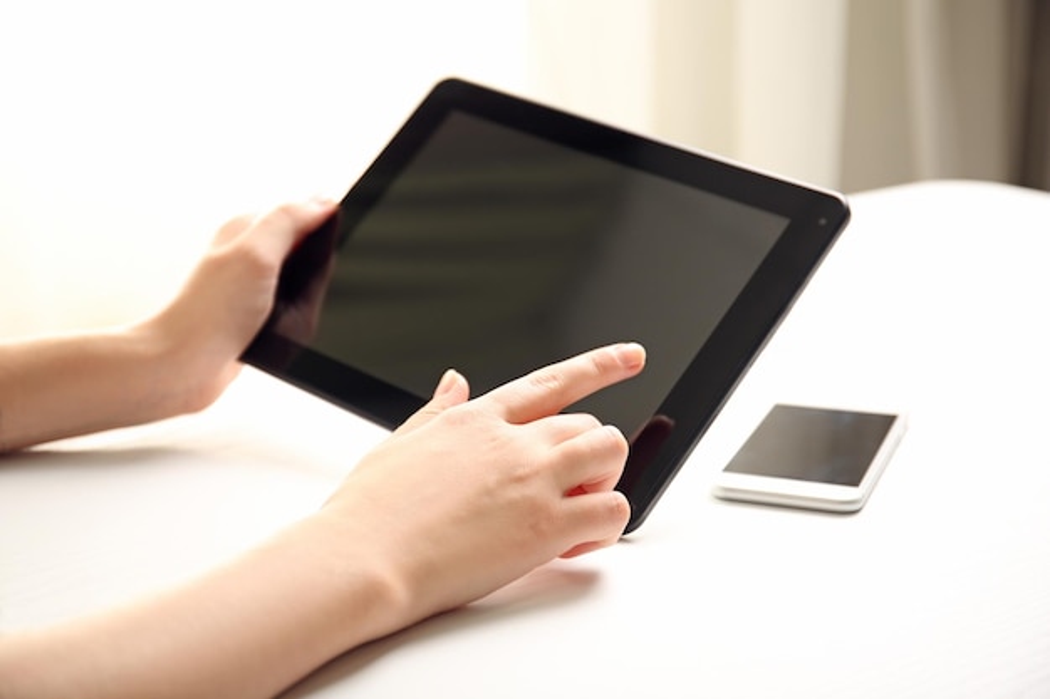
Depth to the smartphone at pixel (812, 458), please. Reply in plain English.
The estimated depth of the smartphone at pixel (812, 458) from the camera is 105.3 centimetres.
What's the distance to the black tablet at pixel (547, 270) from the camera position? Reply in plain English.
The distance between the lens and the black tablet at pixel (547, 270) is 110.3 centimetres.
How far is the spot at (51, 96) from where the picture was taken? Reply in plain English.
The z-distance from the camera to the spot at (51, 96) is 146.9 centimetres.
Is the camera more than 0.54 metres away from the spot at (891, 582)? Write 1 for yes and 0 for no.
1
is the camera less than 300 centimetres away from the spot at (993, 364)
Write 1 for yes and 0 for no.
1
